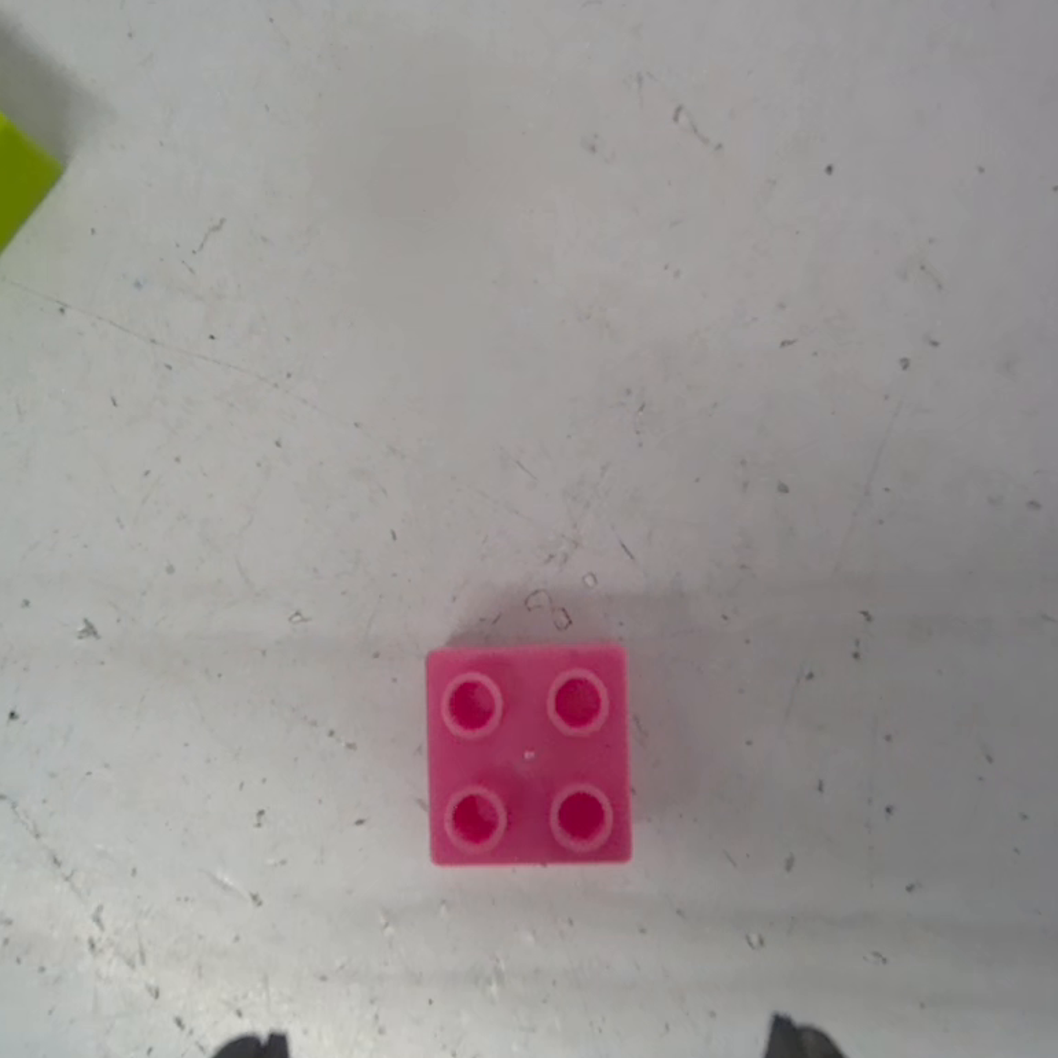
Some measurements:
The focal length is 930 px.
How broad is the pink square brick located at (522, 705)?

3.1 centimeters.

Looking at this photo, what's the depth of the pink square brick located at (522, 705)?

14.6 centimeters.

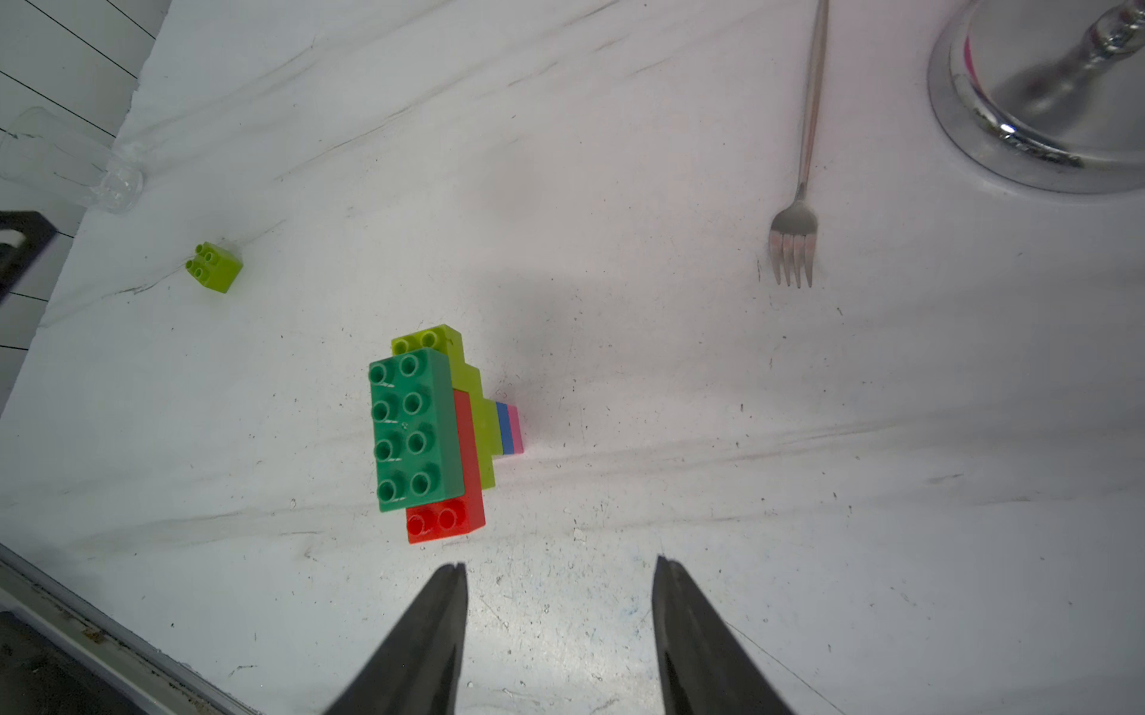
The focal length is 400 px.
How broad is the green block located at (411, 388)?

3.6 centimeters.

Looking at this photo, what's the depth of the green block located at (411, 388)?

18.3 centimeters.

